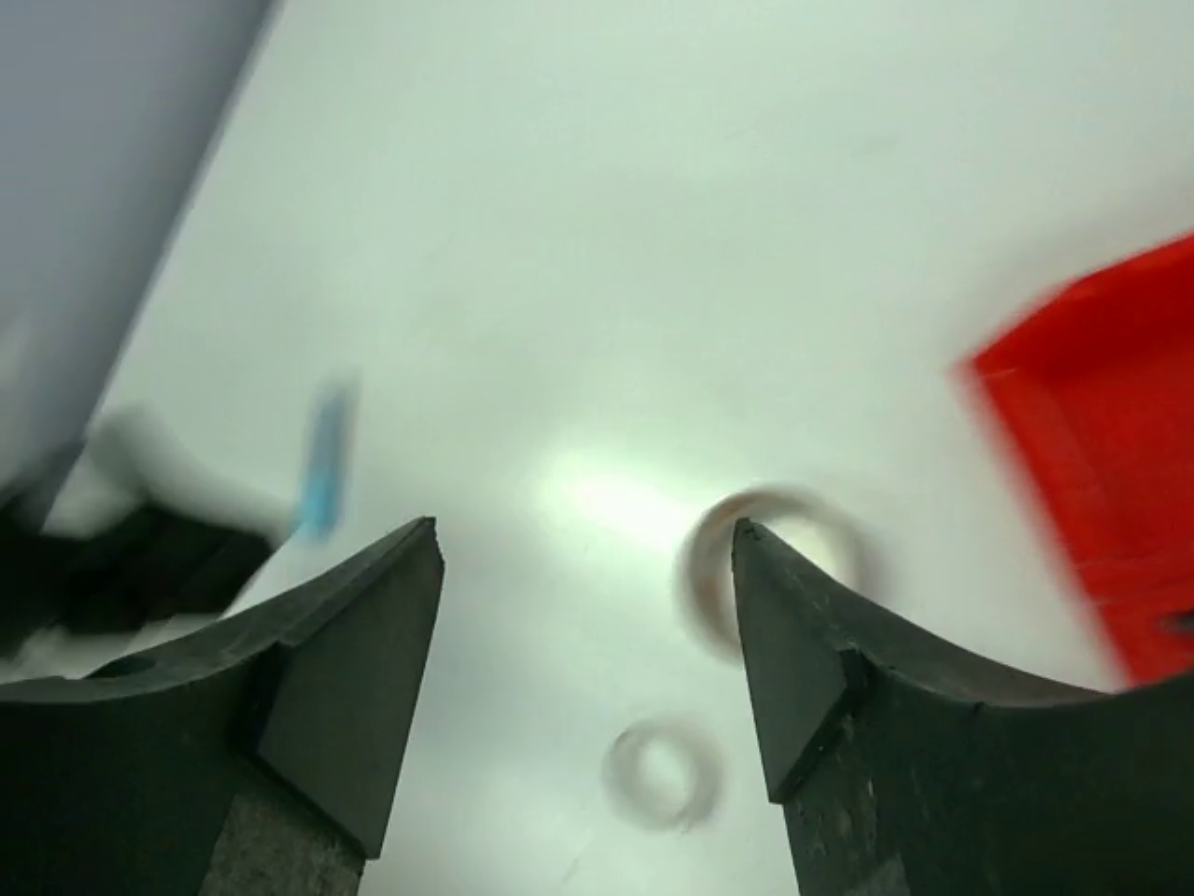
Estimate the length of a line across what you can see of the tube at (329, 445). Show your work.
Actual size ~ 11.1 cm
Edge pixels: (314, 539), (340, 384)
Apparent size = sqrt((340 - 314)**2 + (539 - 384)**2) = 157 px
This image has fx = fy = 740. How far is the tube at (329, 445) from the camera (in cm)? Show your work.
Distance = focal length * actual size / apparent size = 740 * 11.1 / 157 = 52.3 cm
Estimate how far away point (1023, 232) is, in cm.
37.5
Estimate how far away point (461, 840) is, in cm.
41.9
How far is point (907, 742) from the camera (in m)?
0.060
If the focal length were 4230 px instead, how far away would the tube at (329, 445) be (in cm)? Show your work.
Distance = focal length * actual size / apparent size = 4230 * 11.1 / 157 = 299.1 cm
